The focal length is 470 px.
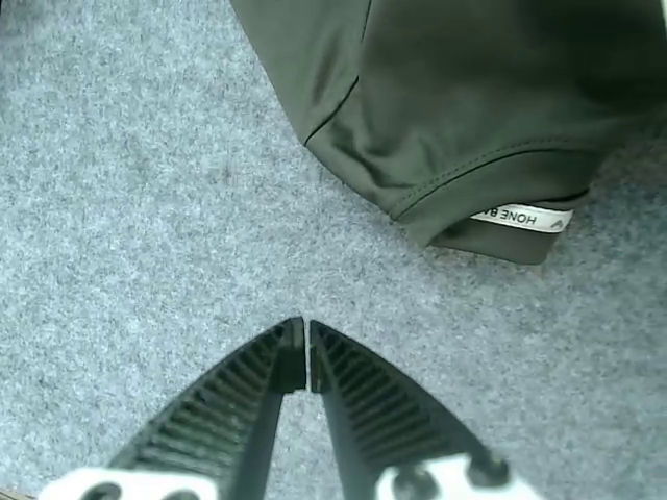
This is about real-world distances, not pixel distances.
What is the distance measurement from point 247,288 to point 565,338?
0.160 meters

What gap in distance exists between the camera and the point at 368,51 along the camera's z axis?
0.619ft

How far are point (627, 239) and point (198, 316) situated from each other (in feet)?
0.712

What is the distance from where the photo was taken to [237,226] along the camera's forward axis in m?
0.252

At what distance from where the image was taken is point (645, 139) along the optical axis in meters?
0.200

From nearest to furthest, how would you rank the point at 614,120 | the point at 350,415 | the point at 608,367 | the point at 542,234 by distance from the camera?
the point at 350,415, the point at 614,120, the point at 542,234, the point at 608,367

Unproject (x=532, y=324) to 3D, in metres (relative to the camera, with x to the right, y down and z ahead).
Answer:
(0.094, 0.034, 0.222)

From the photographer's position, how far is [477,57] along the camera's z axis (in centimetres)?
17.6

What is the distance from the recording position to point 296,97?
0.715 ft

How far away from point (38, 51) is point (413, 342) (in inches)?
10.36

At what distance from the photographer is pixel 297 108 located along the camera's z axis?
0.218 meters

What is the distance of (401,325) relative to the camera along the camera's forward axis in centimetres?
23.7

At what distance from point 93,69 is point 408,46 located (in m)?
0.179

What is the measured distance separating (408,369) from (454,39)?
0.503ft

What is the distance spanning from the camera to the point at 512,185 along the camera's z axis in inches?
7.41

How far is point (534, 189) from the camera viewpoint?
0.186 meters

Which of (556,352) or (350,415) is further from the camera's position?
(556,352)

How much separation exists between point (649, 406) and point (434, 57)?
0.183 meters

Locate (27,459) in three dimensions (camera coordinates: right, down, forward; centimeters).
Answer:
(-20.1, 13.8, 31.0)

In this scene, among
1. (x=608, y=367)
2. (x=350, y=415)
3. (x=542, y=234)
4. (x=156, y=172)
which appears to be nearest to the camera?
(x=350, y=415)

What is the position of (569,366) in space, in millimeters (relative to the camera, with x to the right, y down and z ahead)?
(111, 54, 221)

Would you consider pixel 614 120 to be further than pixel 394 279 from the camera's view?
No

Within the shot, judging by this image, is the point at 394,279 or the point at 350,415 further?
the point at 394,279
